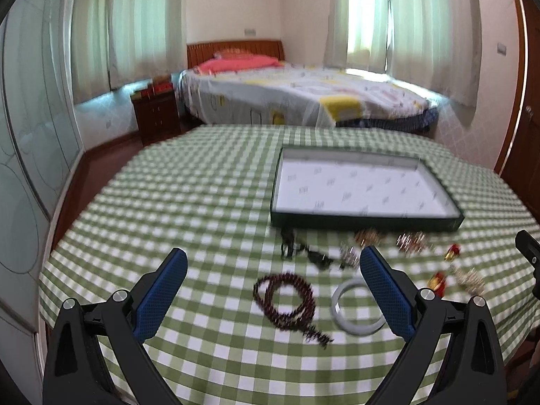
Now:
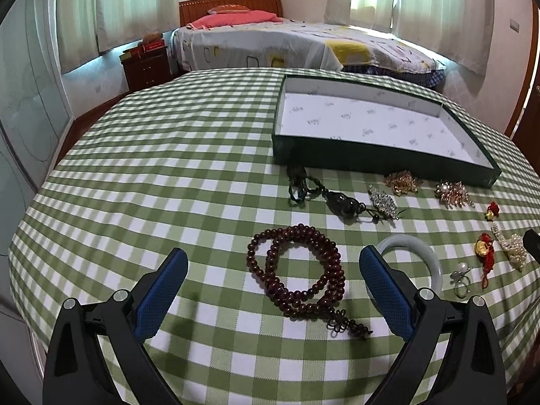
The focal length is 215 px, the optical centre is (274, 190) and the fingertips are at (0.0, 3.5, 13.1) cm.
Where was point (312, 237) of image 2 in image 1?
[295, 280]
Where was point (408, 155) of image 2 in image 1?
[372, 218]
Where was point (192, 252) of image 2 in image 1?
[216, 289]
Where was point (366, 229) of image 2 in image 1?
[333, 274]
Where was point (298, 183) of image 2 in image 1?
[288, 243]
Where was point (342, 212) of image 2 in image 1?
[317, 263]
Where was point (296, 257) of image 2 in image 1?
[284, 292]
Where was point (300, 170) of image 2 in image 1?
[289, 234]
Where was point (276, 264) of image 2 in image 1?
[271, 297]
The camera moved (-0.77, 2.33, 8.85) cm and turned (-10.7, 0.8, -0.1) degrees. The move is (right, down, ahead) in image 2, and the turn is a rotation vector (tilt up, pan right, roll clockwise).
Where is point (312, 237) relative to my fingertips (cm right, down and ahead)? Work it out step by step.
In image 1: (295, 280)
Lens distortion: small
Corrected for the turn = (295, 280) rotated by (10.7, -0.8, 0.1) degrees = (291, 236)
Disparity in x = 291 - 312 = -21 px
Pixels from centre = 291 - 274 = 17 px
Depth = (focal length × move right - pixels from centre × move ahead) / disparity = (215 × (-0.77) - 17 × 8.85) / (-21) = (-165.55 - 150.45) / (-21) = -316 / (-21) = 15.0 cm
Right of the camera ≈ 2.8 cm
Down from the camera ≈ 3.4 cm
From the fingertips = (right, down, depth) - fingertips = (2.8, 3.4, 15.0) - (0.0, 3.5, 13.1) = (2.8, -0.1, 1.9) cm
Between the fingers? no
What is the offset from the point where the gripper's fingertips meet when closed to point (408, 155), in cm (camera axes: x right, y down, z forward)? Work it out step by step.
In image 1: (372, 218)
Lens distortion: too large to triangulate
Estimated depth ≈ 18.7 cm
Right of the camera ≈ 13.8 cm
Down from the camera ≈ -3.6 cm
From the fingertips = (right, down, depth) - fingertips = (13.8, -3.6, 18.7) - (0.0, 3.5, 13.1) = (13.8, -7.1, 5.6) cm
Between the fingers? no
